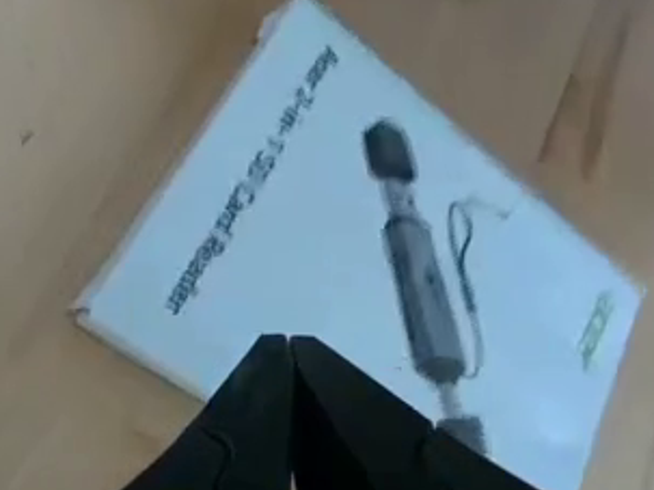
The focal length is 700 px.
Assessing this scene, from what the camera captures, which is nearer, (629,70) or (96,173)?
(96,173)

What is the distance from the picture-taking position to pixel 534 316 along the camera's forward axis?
0.566 feet

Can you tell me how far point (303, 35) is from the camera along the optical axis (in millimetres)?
155

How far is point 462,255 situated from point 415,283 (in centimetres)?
1.5

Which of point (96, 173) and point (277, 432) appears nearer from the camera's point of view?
point (277, 432)

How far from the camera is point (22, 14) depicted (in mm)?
133

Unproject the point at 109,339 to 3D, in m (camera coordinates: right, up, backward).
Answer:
(-0.041, -0.018, -0.127)

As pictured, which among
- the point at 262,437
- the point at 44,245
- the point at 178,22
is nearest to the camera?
the point at 262,437

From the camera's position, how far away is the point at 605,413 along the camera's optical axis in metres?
0.195

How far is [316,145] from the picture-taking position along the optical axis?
15.1cm

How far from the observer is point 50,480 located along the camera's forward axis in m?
0.121

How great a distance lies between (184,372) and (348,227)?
0.047 m

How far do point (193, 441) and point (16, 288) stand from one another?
71 millimetres

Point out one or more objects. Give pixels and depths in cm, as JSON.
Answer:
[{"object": "box", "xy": [368, 283], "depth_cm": 15.1}]

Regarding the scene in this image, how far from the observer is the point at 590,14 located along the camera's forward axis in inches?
8.73

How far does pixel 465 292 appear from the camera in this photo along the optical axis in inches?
6.42

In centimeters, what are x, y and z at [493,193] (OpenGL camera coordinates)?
(3.8, 1.2, -17.3)

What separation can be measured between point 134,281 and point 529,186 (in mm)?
114
